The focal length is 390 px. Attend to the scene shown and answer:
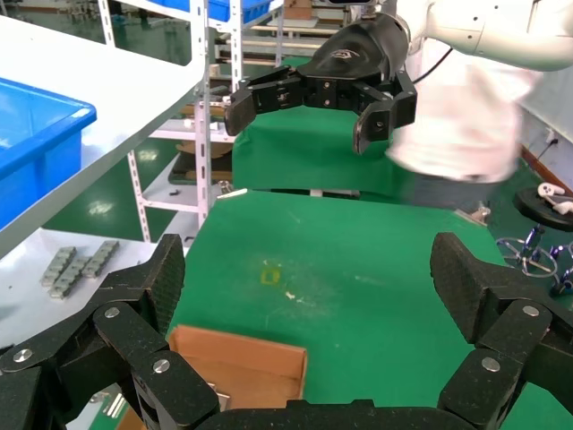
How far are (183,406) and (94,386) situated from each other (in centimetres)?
4.0

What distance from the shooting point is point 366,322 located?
0.616m

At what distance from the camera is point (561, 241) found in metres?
2.328

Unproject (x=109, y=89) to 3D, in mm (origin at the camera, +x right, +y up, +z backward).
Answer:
(-278, 198, -607)

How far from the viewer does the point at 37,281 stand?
0.815 m

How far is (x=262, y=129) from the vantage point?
1.393 metres

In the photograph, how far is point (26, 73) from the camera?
1.901 feet

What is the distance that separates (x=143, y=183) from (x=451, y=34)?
7.768 ft

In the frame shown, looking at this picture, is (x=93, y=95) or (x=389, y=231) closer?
(x=93, y=95)

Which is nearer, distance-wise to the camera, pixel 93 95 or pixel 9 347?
pixel 93 95

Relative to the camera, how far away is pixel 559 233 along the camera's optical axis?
2400mm

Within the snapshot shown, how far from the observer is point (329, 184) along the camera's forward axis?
1471 millimetres

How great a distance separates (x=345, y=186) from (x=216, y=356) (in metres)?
1.031

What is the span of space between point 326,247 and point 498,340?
0.677 m

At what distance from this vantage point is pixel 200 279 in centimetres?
67.7

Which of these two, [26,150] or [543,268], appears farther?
[543,268]

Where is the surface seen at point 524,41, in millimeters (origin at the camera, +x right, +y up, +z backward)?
(319, 233, -527)

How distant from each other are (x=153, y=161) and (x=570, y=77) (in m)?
3.062

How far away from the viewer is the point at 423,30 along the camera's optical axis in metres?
0.546

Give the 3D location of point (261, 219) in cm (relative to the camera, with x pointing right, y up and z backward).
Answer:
(-5.3, -1.1, -83.9)

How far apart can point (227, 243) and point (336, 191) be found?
2.664 ft

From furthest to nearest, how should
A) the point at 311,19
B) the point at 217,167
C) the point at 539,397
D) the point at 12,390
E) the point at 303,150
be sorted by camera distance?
the point at 311,19 > the point at 217,167 > the point at 303,150 > the point at 539,397 > the point at 12,390

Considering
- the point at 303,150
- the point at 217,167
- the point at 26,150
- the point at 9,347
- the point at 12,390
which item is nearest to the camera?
the point at 12,390
